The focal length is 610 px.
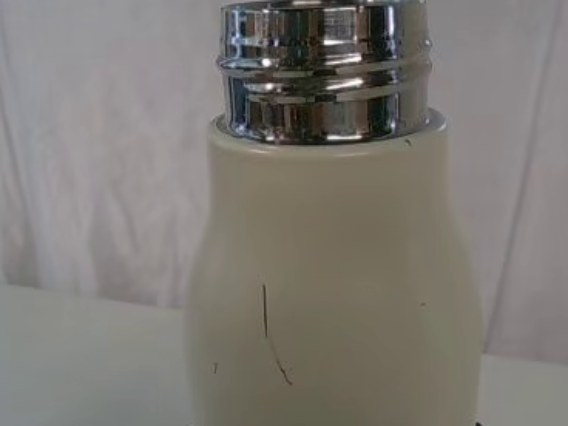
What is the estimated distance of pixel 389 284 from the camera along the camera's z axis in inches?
4.64

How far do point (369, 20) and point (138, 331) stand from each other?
0.49 m

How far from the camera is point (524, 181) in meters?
0.47

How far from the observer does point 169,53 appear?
1.887 feet

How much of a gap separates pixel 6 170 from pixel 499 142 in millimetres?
526

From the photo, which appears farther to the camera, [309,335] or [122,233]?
[122,233]

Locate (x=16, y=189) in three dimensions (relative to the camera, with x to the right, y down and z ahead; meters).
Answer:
(-0.301, -0.026, 0.699)

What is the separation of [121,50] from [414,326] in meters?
0.54

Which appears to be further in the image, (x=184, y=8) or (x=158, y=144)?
(x=158, y=144)

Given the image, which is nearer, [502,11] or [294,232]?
[294,232]

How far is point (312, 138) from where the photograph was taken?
11.2cm

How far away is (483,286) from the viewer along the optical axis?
0.51 metres

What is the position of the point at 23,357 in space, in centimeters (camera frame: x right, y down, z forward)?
(-22.1, 12.3, 51.9)

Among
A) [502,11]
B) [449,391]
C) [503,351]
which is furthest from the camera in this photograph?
[503,351]

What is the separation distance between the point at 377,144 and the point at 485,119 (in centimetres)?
39.3

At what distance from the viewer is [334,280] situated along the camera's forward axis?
116 millimetres

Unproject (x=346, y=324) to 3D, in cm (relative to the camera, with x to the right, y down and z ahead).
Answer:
(1.2, 2.2, 11.8)

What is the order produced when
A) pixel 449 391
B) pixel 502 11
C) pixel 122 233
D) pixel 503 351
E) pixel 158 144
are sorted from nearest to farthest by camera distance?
pixel 449 391
pixel 502 11
pixel 503 351
pixel 158 144
pixel 122 233

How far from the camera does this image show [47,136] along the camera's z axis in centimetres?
65.9

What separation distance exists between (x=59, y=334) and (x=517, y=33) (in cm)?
46.1

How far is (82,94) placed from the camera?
62.5 cm

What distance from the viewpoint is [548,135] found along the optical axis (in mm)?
460

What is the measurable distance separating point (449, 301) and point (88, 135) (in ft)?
1.88
